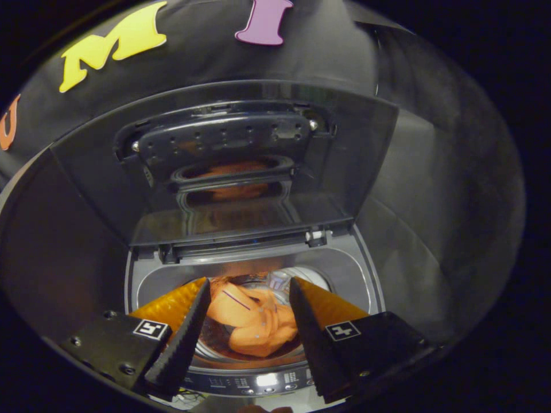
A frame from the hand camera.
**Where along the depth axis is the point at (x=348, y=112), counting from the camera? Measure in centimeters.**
13.4 cm

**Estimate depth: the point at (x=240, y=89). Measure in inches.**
3.9 in

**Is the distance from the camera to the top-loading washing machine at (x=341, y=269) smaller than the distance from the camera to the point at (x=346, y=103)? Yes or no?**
no

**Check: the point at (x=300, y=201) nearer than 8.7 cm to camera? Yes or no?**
no

